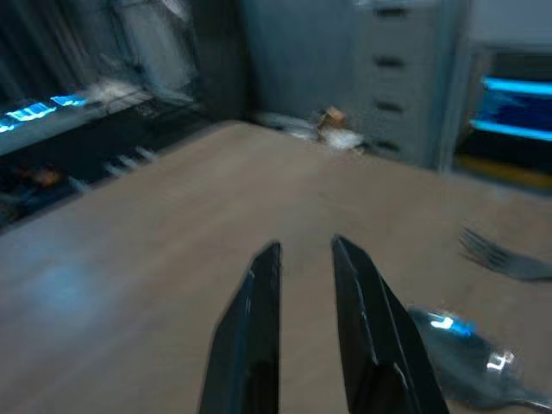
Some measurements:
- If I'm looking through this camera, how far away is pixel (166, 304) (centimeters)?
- 26 cm from the camera.
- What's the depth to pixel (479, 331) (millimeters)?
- Maybe 200 mm.
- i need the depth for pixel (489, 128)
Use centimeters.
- The depth is 110 cm.
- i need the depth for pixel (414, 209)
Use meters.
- 0.30 m from the camera.
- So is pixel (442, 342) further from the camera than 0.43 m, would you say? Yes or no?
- no
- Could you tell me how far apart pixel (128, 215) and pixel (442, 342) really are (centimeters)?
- It's about 32 cm.
